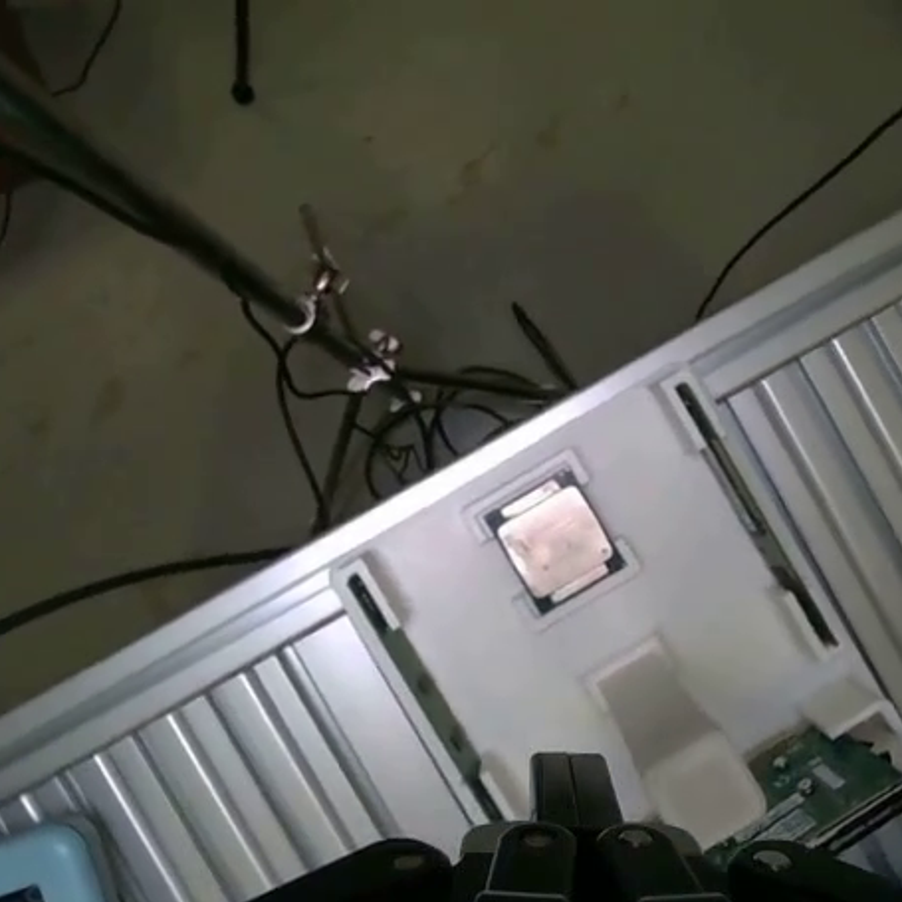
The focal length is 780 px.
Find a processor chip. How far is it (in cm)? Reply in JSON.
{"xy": [550, 534], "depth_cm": 35.1}
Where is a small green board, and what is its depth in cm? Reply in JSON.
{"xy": [815, 778], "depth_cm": 32.0}
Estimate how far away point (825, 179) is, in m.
1.222
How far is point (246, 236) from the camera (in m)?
1.230
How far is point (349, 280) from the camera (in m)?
1.226
